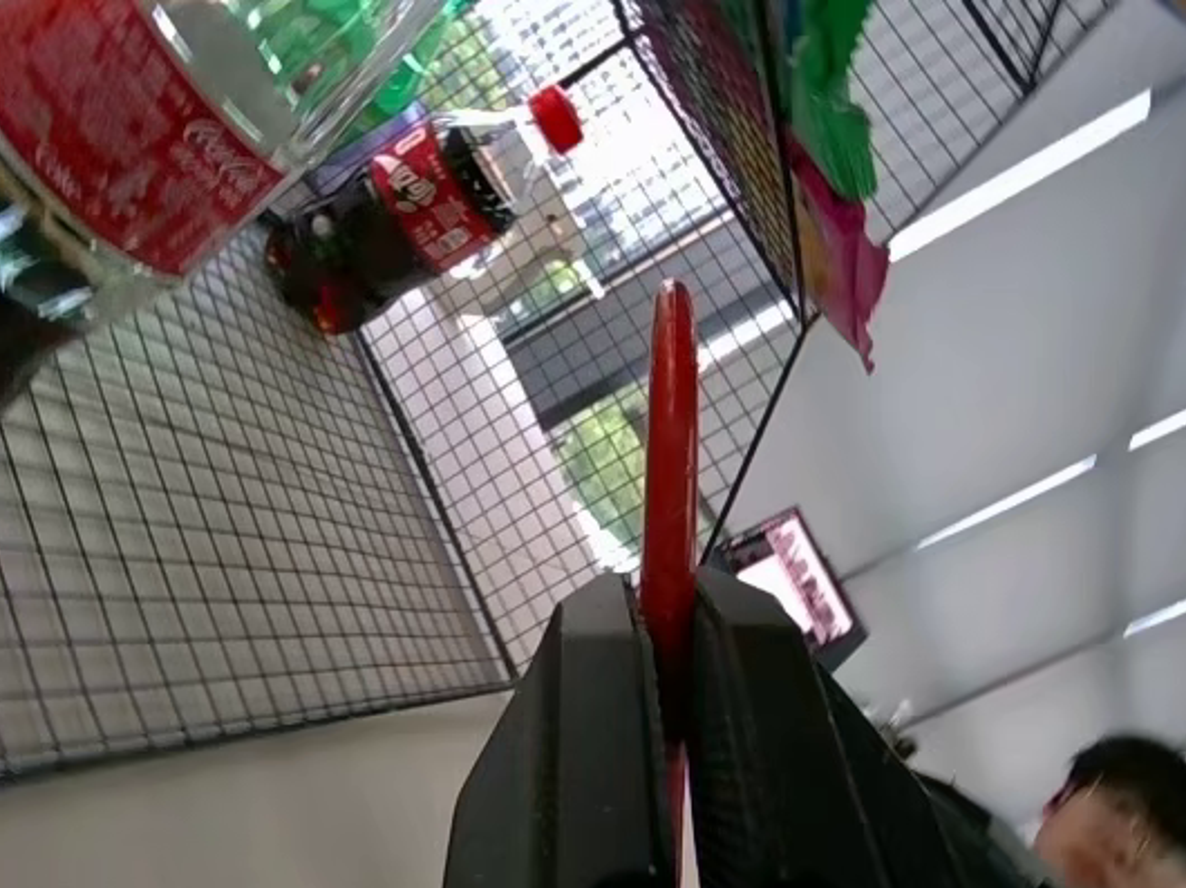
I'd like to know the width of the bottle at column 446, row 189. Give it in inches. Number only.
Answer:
2.5
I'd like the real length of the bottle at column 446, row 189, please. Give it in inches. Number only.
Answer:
6.2
